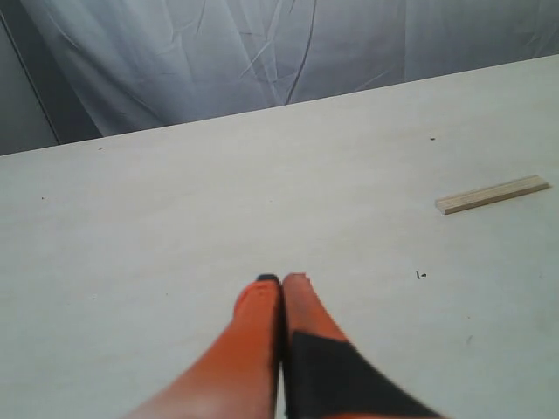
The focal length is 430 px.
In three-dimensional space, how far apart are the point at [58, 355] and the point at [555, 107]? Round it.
62 cm.
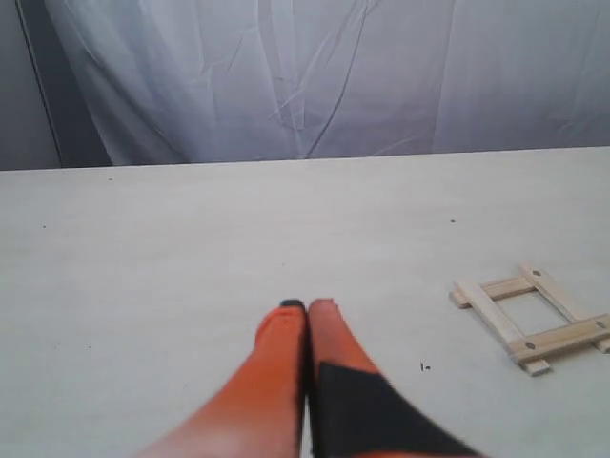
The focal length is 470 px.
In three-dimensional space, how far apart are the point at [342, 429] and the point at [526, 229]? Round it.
56 cm.
